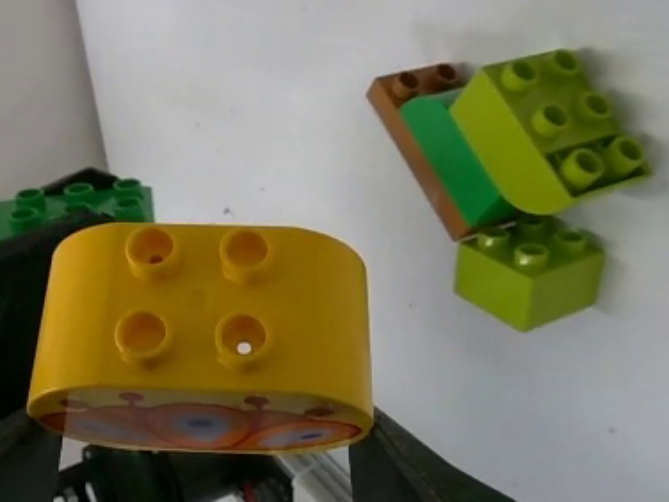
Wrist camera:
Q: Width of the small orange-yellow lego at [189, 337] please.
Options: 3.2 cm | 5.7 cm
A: 5.7 cm
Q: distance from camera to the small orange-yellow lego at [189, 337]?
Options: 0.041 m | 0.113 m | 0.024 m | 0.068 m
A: 0.113 m
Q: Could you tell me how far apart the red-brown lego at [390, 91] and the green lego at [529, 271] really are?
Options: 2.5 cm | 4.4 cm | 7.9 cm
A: 7.9 cm
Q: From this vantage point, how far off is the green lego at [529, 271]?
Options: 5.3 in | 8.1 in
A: 8.1 in
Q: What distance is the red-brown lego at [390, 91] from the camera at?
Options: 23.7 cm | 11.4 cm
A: 23.7 cm
